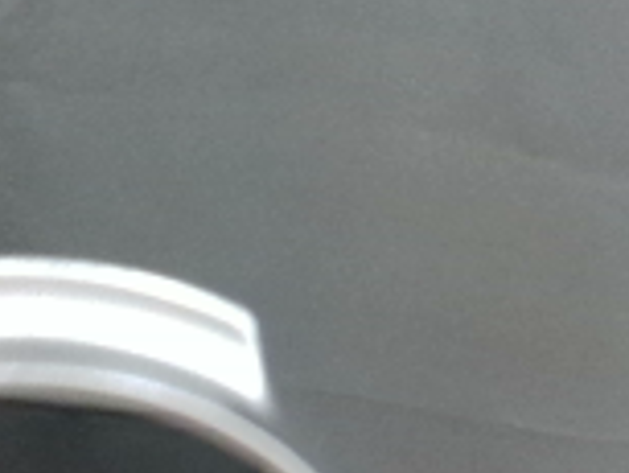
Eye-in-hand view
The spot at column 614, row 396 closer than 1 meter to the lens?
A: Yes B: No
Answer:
A: Yes
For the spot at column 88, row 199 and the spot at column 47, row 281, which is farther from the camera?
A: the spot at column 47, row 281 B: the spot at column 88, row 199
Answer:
B: the spot at column 88, row 199
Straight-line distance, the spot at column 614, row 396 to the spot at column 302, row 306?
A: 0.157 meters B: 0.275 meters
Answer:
A: 0.157 meters
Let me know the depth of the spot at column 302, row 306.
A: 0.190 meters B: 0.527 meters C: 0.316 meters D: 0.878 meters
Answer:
B: 0.527 meters
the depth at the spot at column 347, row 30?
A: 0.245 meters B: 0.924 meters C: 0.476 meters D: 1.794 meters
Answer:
C: 0.476 meters
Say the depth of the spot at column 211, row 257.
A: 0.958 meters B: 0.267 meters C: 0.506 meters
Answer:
C: 0.506 meters
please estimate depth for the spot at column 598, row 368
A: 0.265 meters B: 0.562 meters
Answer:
B: 0.562 meters
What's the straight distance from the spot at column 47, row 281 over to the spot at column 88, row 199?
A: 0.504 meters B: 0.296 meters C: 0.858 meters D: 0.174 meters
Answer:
B: 0.296 meters
